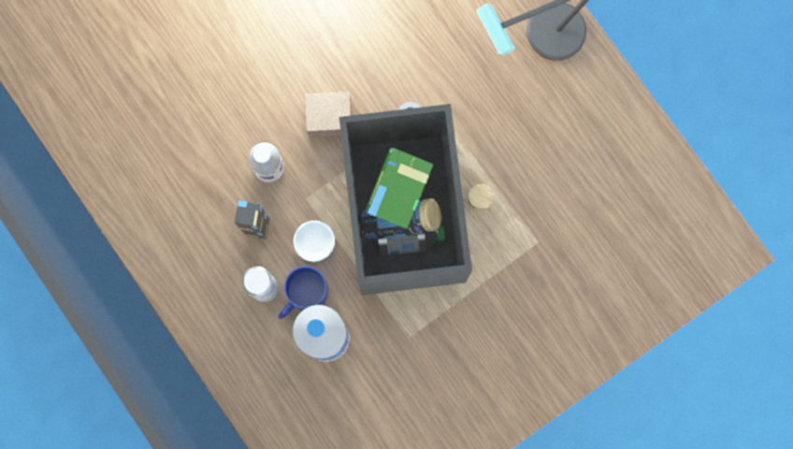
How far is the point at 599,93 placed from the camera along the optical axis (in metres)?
2.516

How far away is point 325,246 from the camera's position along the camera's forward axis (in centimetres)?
246.9

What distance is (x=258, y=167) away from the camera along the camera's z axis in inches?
93.74

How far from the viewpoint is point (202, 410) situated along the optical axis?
9.318 feet

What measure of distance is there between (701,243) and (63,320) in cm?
173.3

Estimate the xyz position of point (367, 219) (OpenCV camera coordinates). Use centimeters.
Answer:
(-5.2, -0.9, 236.3)

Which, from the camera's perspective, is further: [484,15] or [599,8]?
[599,8]

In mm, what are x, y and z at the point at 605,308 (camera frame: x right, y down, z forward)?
(398, 159, 2456)

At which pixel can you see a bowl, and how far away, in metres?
[313, 240], 2.471 metres

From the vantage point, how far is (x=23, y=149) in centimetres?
287.5

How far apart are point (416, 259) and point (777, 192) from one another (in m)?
1.375

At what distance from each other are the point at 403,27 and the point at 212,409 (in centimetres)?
104.2

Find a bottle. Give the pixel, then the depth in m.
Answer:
(321,333), 2.140 m

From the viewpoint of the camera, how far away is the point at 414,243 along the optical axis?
7.932ft

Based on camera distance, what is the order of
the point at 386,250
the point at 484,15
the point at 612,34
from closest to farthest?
1. the point at 484,15
2. the point at 386,250
3. the point at 612,34

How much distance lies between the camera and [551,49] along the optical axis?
2.510 meters

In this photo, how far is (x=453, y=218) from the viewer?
2.433 metres

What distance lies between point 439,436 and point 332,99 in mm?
669

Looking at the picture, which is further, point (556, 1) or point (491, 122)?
point (491, 122)
